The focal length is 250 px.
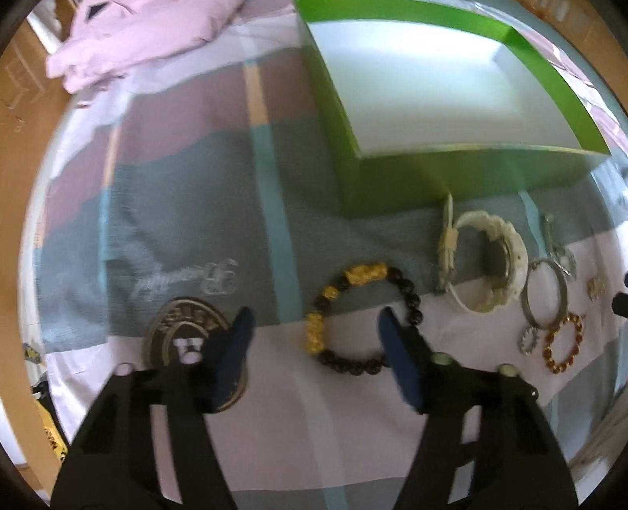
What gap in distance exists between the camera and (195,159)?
0.573 ft

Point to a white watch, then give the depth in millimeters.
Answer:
[488, 265], 141 millimeters

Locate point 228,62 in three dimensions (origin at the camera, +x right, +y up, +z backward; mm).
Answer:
(-99, 223, -207)

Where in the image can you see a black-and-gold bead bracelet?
(356,317)

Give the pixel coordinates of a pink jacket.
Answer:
[134,38]

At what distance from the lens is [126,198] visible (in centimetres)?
16.9

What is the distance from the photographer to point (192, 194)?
0.547 ft

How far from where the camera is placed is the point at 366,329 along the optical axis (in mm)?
139

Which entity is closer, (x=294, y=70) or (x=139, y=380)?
(x=139, y=380)

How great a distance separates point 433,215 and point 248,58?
25.6cm

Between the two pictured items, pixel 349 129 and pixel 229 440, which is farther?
pixel 229 440

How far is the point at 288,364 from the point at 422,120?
8.20 inches

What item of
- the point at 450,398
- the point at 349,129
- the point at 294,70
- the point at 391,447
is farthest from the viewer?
the point at 294,70

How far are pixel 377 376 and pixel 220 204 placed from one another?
0.155 metres

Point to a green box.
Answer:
(454, 181)

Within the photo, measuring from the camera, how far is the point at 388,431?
0.122 meters

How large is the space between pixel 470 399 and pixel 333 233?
0.395ft

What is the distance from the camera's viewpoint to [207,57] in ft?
0.706

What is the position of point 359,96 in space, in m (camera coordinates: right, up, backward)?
(0.038, 0.134, -0.175)

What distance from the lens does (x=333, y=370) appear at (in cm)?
13.5

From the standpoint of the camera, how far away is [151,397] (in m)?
0.062
